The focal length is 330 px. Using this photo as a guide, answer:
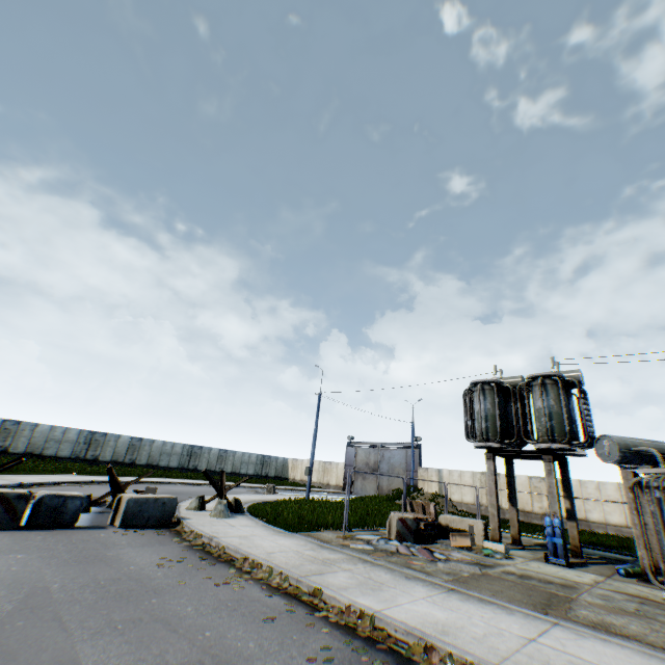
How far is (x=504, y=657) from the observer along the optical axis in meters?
4.39

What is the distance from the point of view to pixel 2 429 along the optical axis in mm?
30875

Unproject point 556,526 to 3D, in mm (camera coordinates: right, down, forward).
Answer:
(7629, 6602, 11328)

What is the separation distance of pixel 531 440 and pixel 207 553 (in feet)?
43.3

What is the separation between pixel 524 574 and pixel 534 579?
48 cm

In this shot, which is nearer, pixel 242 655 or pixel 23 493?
pixel 242 655

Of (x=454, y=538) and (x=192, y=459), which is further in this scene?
(x=192, y=459)

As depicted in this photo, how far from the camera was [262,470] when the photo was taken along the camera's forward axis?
4859 cm

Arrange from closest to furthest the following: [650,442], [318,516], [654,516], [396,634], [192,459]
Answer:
1. [396,634]
2. [654,516]
3. [650,442]
4. [318,516]
5. [192,459]

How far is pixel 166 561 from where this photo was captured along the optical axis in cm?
738

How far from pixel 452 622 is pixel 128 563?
21.0ft

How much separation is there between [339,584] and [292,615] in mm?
1417

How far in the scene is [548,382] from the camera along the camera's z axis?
43.8ft

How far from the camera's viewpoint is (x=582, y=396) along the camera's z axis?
516 inches

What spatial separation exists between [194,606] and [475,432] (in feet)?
46.3

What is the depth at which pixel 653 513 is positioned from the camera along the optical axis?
848cm

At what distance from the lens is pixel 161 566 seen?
6.98 meters

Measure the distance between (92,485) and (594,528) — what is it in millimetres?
34814

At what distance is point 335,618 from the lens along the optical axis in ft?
17.9

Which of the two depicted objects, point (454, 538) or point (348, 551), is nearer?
point (348, 551)

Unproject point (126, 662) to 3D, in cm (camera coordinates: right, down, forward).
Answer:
(-231, 370, 373)

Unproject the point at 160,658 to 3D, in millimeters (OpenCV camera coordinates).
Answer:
(-2003, 3794, 3873)

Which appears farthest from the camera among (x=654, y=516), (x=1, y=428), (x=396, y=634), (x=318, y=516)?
(x=1, y=428)
